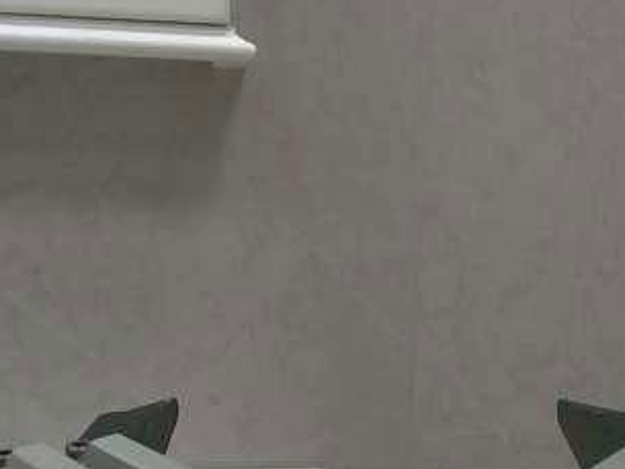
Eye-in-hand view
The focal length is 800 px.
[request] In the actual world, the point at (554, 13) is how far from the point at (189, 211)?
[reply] 35.6 centimetres
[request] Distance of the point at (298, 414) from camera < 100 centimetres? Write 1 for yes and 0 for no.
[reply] 1
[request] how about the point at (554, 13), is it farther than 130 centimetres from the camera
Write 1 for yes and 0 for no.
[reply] 0
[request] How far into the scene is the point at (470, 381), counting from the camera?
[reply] 72.0 centimetres
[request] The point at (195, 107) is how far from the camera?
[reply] 65.5 centimetres
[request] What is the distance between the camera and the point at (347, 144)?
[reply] 67.4 centimetres
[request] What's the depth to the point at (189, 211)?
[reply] 66.8 centimetres
